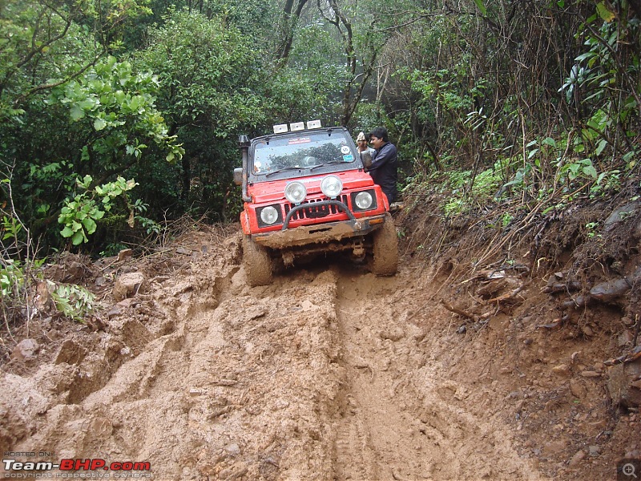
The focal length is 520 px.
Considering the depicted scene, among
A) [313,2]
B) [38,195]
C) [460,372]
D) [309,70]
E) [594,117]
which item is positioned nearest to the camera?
[460,372]

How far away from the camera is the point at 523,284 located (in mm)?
3541

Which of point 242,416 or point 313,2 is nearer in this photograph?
point 242,416

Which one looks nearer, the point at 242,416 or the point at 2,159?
the point at 242,416

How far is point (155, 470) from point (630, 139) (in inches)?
150

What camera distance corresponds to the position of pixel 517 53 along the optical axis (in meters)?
5.19

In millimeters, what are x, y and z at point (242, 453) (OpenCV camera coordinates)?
(-387, 1053, 2572)

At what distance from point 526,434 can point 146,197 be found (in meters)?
7.51

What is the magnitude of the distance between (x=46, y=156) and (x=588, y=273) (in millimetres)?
6255

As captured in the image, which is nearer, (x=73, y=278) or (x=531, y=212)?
(x=531, y=212)

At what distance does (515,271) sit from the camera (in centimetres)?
372

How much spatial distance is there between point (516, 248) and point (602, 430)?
172 centimetres

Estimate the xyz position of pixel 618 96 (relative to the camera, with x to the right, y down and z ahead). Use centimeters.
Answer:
(220, -106, 383)

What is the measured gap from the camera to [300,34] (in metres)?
12.3

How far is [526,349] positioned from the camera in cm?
312

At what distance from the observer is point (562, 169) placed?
404 centimetres

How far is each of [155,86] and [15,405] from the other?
490 cm

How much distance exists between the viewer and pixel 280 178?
19.0 ft

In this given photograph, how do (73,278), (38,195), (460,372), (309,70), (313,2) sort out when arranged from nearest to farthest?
(460,372) < (73,278) < (38,195) < (309,70) < (313,2)

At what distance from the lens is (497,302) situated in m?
3.56

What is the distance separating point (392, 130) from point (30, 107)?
860 centimetres

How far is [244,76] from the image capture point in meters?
9.80

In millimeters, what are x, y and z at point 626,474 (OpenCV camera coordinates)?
(1275, 975, 2168)
